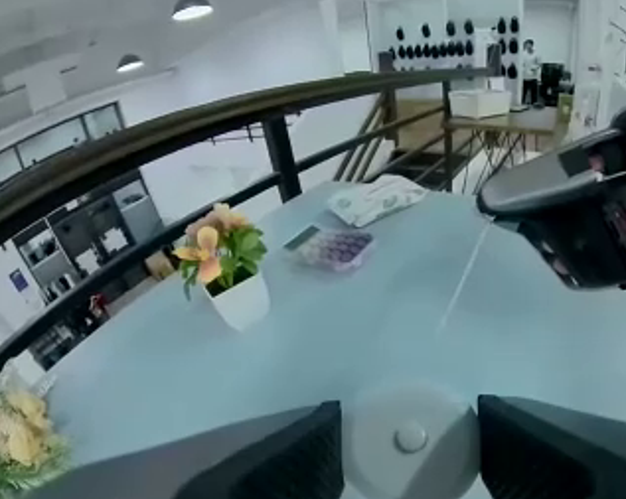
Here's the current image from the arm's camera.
Query: What is the depth value of the thin tape at pixel column 457, row 290? Tell me briefly.
Result: That's 0.350 metres.
Query: What is the depth value of the round white tape measure at pixel column 411, row 458? Tell me briefly.
Result: That's 0.079 metres.
Query: What is the depth value of the spot at pixel column 279, row 245? Tell me briefly.
Result: That's 0.565 metres.
Query: What is the depth value of the spot at pixel column 182, row 158? Tell me briefly.
Result: That's 6.020 metres.
Query: What is the depth value of the spot at pixel column 411, row 300? Tell me briefly.
Result: That's 0.360 metres.
Query: What is the depth value of the spot at pixel column 366, row 18? Tell me briefly.
Result: That's 4.257 metres.
Query: Let me know the depth of the spot at pixel column 500, row 194. Tell me briefly.
Result: It's about 0.167 metres away.
